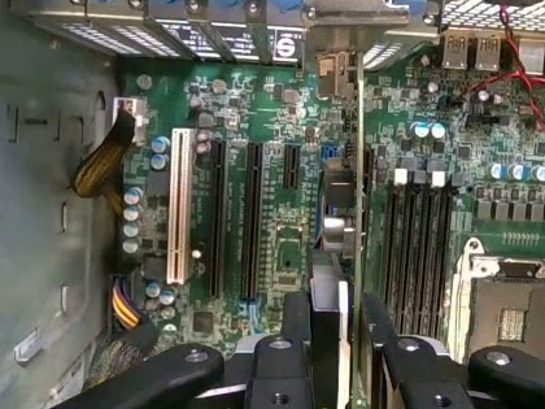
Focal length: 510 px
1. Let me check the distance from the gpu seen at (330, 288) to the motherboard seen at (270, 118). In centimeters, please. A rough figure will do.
16
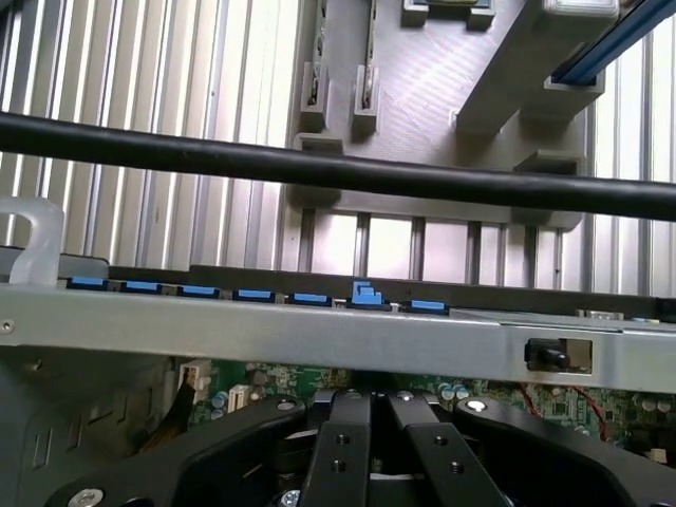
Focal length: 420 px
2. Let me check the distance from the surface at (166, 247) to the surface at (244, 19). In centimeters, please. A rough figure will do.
18
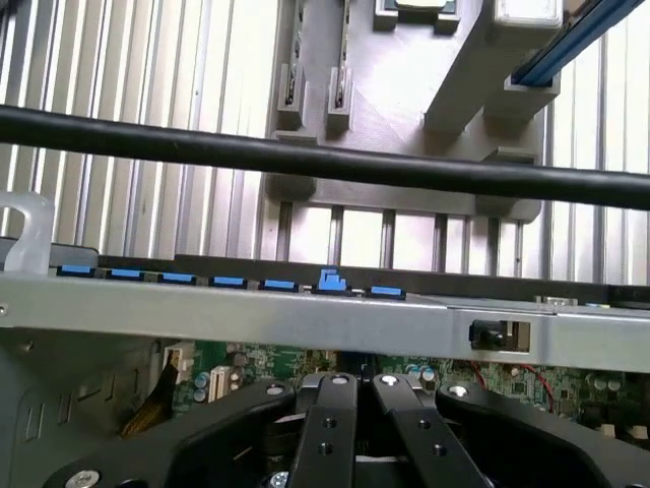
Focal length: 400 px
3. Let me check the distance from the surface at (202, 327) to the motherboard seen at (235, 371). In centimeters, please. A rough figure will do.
16
